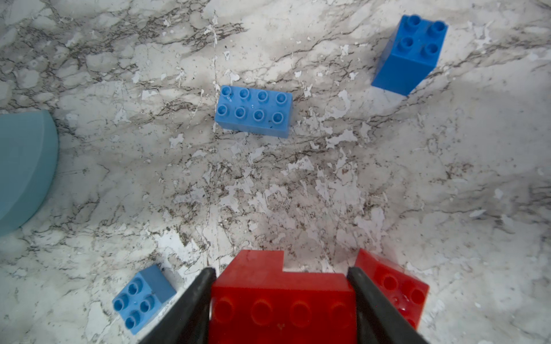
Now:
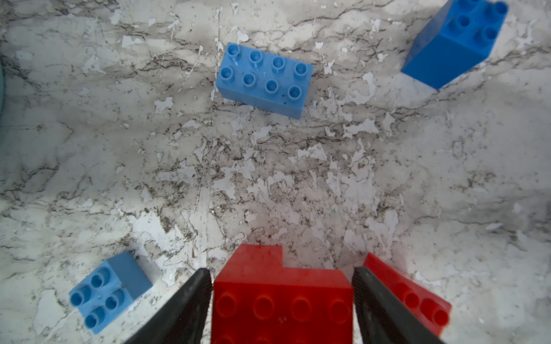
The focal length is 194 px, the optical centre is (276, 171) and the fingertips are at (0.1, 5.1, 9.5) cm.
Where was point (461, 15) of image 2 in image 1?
[406, 37]
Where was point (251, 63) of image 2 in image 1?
[241, 99]
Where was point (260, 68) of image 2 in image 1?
[249, 102]
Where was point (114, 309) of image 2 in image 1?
[147, 311]
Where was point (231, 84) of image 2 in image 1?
[226, 118]
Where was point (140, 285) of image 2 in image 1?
[167, 292]
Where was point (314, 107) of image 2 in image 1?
[299, 126]
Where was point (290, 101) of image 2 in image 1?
[275, 125]
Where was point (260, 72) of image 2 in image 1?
[249, 105]
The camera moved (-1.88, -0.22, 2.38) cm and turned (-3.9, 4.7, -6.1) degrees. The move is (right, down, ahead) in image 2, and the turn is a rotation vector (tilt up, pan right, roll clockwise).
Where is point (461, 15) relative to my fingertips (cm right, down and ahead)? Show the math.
Match in image 1: (406, 37)
Lens distortion: small
With the camera's turn undone = (406, 37) rotated by (3.9, -4.7, 6.1) degrees = (403, 39)
Disparity in x = 403 − 461 = -58 px
Pixels from centre = 403 − 276 = 127 px
Depth = (focal length × move right − pixels from centre × move ahead) ÷ disparity = (194 × (-1.88) − 127 × 2.38) ÷ (-58) = (-364.72 − 302.26) ÷ (-58) = -666.98 ÷ (-58) = 11.5 cm
Right of the camera ≈ 11.0 cm
Down from the camera ≈ -8.7 cm
Offset = (right, down, depth) − fingertips = (11.0, -8.7, 11.5) − (0.1, 5.1, 9.5) = (10.9, -13.8, 2.0) cm
Between the fingers? no
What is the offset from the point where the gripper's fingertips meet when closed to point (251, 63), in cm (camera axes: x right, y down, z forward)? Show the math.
Match in image 1: (241, 99)
Lens distortion: small
With the camera's turn undone = (241, 99) rotated by (3.9, -4.7, 6.1) degrees = (232, 78)
Disparity in x = 232 − 251 = -19 px
Pixels from centre = 232 − 276 = -44 px
Depth = (focal length × move right − pixels from centre × move ahead) ÷ disparity = (194 × (-1.88) − (-44) × 2.38) ÷ (-19) = (-364.72 − (-104.72)) ÷ (-19) = -260 ÷ (-19) = 13.7 cm
Right of the camera ≈ -1.8 cm
Down from the camera ≈ -7.1 cm
Offset = (right, down, depth) − fingertips = (-1.8, -7.1, 13.7) − (0.1, 5.1, 9.5) = (-1.9, -12.2, 4.2) cm
Between the fingers? no
